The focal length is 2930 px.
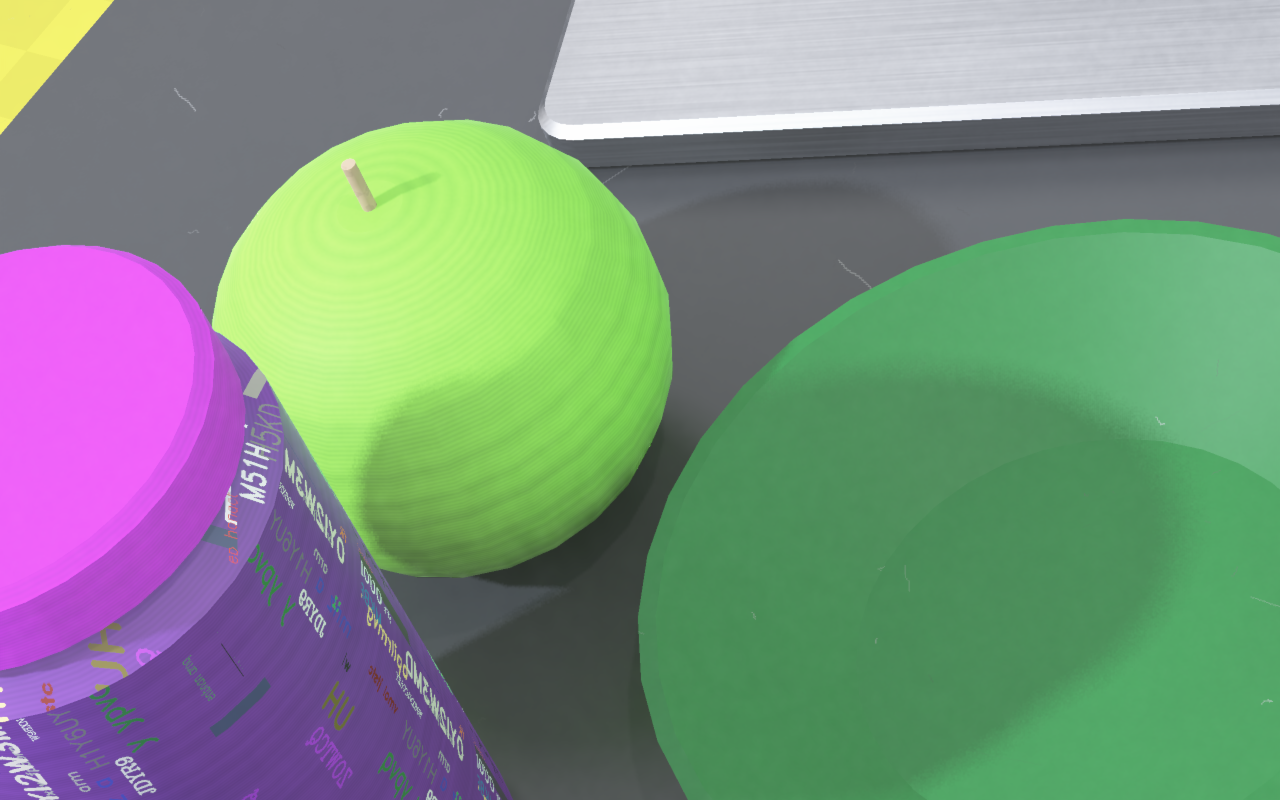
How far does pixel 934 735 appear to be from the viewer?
47.1 centimetres

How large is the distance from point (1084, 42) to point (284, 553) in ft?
0.718

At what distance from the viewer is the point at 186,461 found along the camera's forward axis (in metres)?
0.379

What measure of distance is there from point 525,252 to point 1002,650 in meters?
0.101

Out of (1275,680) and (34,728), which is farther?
(1275,680)

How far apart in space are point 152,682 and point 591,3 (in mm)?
247

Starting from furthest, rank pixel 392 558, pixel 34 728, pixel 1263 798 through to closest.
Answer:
pixel 392 558 → pixel 1263 798 → pixel 34 728

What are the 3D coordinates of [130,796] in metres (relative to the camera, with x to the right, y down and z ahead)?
(-0.069, 0.054, 0.399)

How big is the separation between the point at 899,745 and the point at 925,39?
0.154 metres

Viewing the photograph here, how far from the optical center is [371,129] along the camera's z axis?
60.8 cm

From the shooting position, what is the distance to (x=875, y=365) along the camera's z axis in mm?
504

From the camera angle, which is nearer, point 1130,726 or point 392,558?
point 1130,726

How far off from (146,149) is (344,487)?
16.9 cm

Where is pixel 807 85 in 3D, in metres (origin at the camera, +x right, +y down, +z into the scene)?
(0.032, -0.060, 0.562)

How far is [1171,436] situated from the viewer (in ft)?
1.623

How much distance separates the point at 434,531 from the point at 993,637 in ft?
0.307

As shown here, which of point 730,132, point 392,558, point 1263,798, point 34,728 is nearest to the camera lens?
point 34,728

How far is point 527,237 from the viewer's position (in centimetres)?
47.9

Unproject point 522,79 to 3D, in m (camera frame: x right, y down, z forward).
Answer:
(-0.024, -0.066, 0.605)

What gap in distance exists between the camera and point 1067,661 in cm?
47.3

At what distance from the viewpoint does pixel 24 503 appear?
1.244ft

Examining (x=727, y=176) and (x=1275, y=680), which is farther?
(x=727, y=176)

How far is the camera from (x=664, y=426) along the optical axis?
53.4 centimetres
